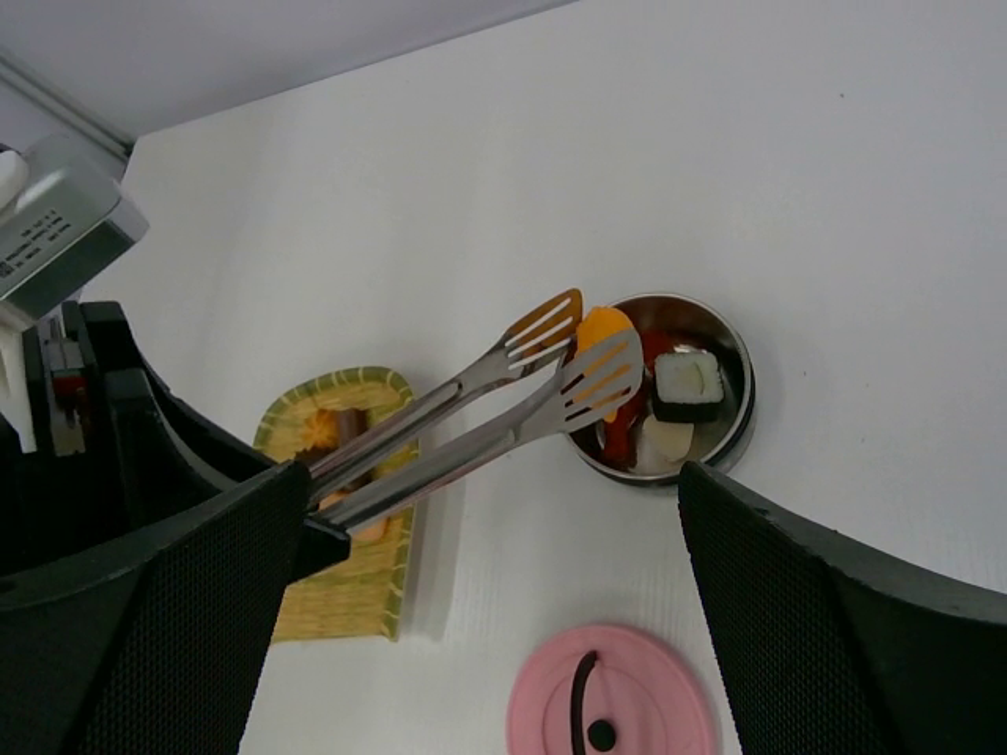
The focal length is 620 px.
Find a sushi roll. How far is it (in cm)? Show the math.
Pixel: (686, 376)
Opposite edges: (688, 353), (688, 422)
Span in the image = 422 - 353 = 69 px
Actual span: about 4.4 cm
Depth = focal length * actual span / span in the image = 620 * 4.4 / 69 = 39.5 cm
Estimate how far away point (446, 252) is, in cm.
55.6
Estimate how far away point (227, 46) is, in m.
0.721
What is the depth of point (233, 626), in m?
0.109
